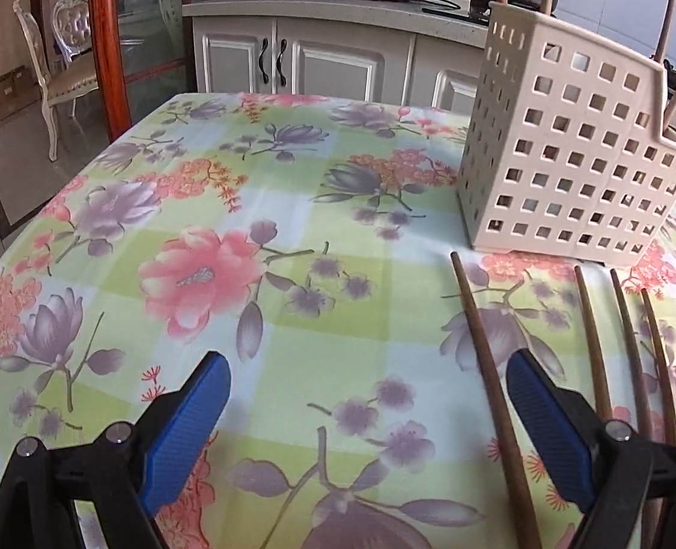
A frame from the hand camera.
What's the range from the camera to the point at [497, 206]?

19.8 centimeters

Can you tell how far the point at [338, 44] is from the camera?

72.3 centimeters

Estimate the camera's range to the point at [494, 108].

18.2 centimeters

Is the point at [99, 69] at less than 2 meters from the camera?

yes

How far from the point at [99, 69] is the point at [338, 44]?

78.8 centimeters

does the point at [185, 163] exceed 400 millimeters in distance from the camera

no

